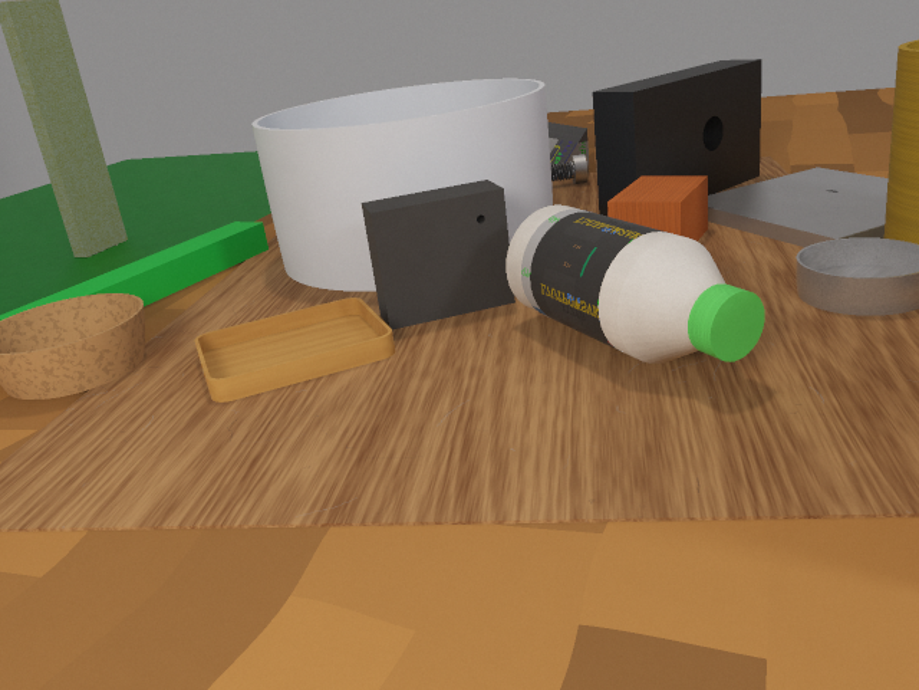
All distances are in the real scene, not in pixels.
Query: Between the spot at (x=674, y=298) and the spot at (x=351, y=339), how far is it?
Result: 18 centimetres
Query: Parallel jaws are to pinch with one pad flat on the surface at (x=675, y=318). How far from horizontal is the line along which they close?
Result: 8 degrees
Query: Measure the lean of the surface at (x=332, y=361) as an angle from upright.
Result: 0 degrees
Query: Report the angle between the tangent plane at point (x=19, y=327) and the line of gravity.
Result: 12 degrees
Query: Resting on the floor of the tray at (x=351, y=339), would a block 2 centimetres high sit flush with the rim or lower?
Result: no
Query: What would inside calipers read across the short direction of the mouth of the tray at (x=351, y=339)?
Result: 7 centimetres
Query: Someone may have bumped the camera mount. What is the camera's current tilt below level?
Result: 23 degrees
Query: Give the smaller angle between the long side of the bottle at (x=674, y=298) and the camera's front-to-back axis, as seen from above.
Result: 25 degrees
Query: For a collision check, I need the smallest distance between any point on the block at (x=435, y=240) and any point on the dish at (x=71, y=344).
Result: 13 centimetres
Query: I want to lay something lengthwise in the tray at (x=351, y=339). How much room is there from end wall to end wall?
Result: 9 centimetres
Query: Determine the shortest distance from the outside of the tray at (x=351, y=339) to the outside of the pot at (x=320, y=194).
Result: 4 centimetres
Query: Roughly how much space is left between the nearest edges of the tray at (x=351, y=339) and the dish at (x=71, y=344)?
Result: 3 centimetres
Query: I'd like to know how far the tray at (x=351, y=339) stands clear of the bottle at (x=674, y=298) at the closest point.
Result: 7 centimetres
